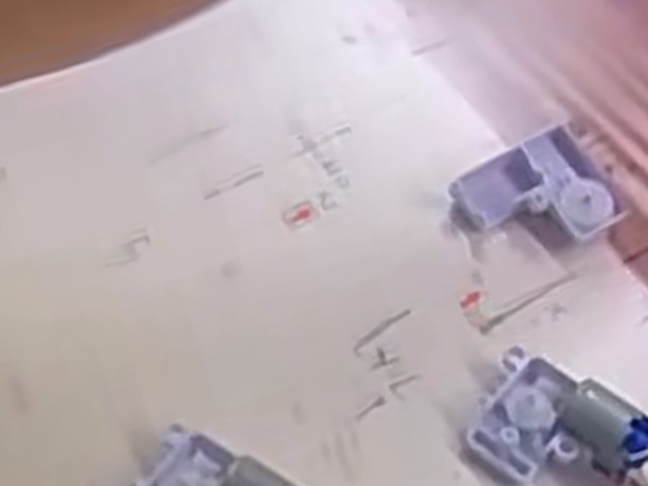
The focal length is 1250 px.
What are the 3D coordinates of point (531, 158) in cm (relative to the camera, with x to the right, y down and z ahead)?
(7.0, -2.9, 42.0)

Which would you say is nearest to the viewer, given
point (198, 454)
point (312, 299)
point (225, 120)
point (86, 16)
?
point (86, 16)

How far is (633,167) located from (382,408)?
5.25 inches

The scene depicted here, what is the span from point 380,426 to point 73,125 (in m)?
0.147

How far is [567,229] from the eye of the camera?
0.414 m

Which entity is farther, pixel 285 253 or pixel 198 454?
pixel 285 253

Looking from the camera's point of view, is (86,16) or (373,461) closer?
(86,16)

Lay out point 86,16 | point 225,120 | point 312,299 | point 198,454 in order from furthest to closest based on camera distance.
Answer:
point 225,120 → point 312,299 → point 198,454 → point 86,16

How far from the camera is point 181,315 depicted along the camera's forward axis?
393 millimetres

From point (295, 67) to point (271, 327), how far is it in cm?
11.1

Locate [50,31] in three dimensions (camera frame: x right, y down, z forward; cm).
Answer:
(-6.6, -5.1, 30.2)

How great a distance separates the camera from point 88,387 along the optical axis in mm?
373

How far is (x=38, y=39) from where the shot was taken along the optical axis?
303 millimetres

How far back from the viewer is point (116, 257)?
1.330ft

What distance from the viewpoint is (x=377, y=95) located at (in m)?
0.455

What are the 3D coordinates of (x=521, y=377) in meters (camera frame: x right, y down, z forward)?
(0.059, 0.040, 0.373)

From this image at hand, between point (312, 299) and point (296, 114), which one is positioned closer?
point (312, 299)

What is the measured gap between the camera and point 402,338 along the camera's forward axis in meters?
0.392

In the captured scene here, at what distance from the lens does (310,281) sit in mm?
406

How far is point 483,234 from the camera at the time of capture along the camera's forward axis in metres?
0.418

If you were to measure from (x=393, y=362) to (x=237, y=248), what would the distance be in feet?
0.215

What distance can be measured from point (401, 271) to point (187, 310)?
0.232 ft

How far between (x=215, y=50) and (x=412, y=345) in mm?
138
